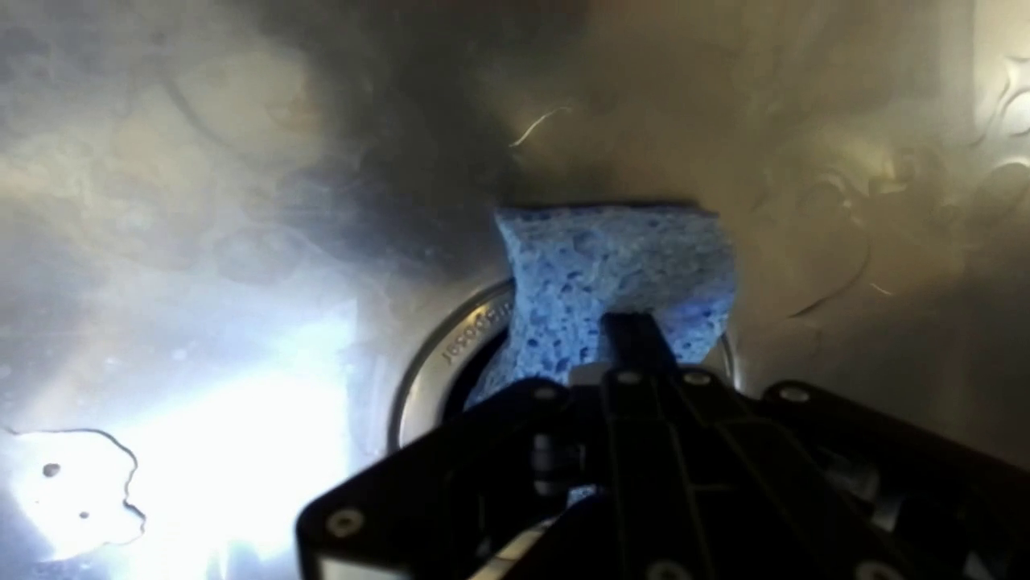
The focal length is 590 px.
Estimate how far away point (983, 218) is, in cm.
19.6
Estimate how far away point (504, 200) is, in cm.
15.8
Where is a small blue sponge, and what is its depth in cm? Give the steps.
Location: (613, 258)
Opposite edges: (514, 306), (732, 301)
Apparent size = sqrt((732 - 514)**2 + (306 - 301)**2) = 218 px
Real size ~ 6.4 cm
Depth = focal length * real size / apparent size = 590 * 6.4 / 218 = 17.3 cm
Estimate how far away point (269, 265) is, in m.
0.150
